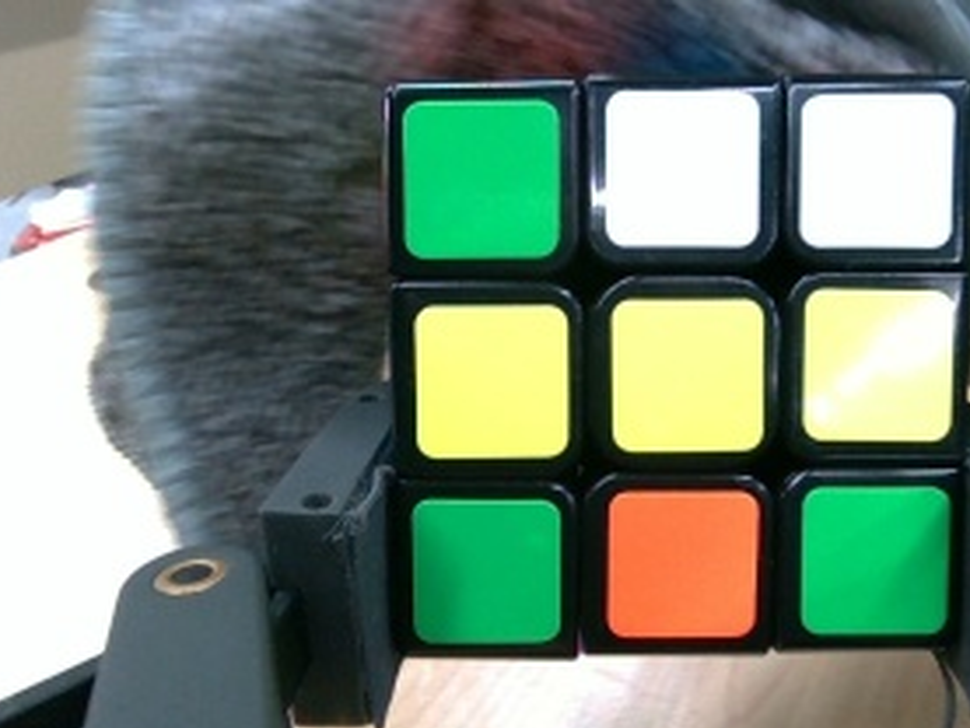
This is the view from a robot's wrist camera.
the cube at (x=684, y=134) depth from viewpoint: 3.2 inches
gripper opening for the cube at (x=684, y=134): 0.8 inches
